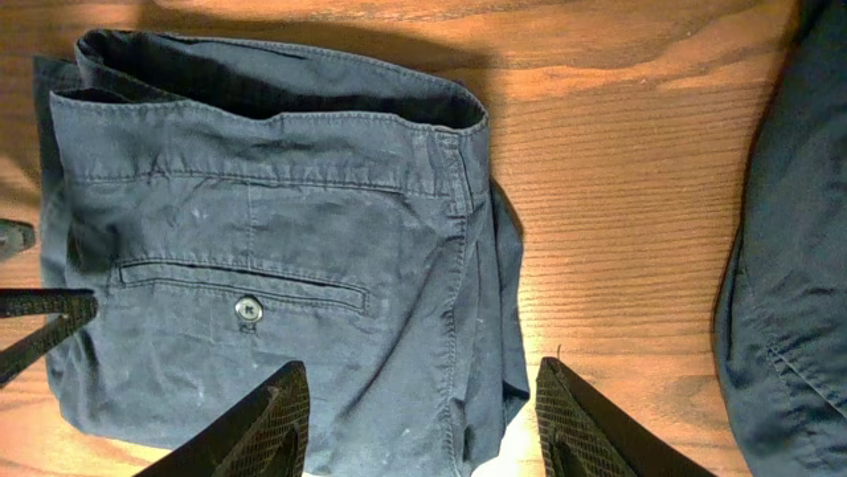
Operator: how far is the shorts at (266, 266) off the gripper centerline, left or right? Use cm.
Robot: 8.3 cm left
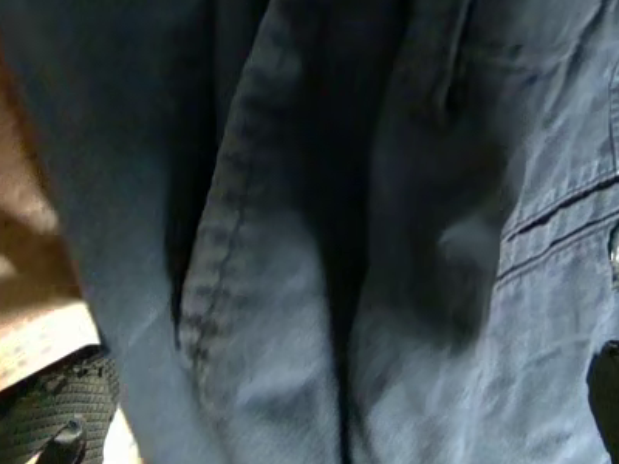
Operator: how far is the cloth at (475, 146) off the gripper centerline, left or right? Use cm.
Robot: 2.8 cm right
